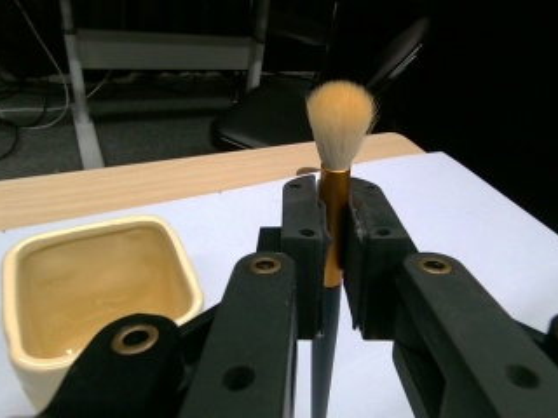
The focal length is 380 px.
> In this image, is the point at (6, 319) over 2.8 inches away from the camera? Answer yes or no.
yes
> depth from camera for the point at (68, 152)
about 59.3 inches
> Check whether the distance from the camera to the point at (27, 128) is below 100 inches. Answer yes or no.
yes
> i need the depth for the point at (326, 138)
about 3.6 inches
